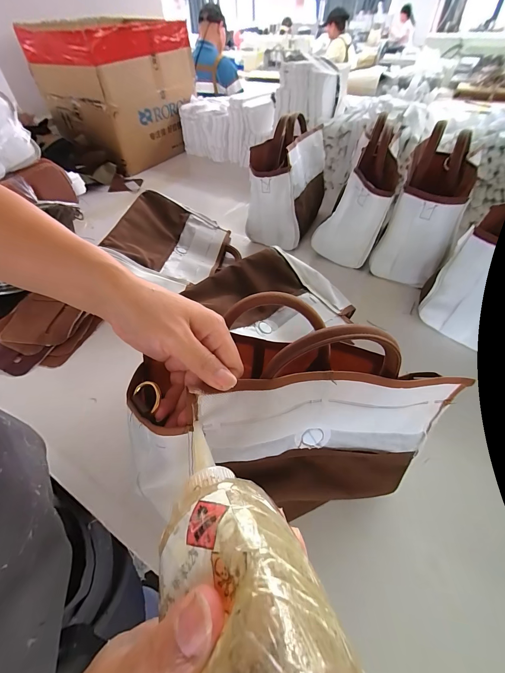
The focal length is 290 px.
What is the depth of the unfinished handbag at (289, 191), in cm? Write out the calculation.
Edges: (291, 114), (284, 250)
True span ≈ 32.0 cm
Span in pixels = √((291 - 284)² + (250 - 114)²) = 136 px
Depth = focal length × true span / span in pixels = 290 × 32.0 / 136 = 68.2 cm
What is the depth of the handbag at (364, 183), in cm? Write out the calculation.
Edges: (392, 126), (320, 256)
True span ≈ 30.0 cm
Span in pixels = √((392 - 320)² + (256 - 126)²) = 149 px
Depth = focal length × true span / span in pixels = 290 × 30.0 / 149 = 58.4 cm
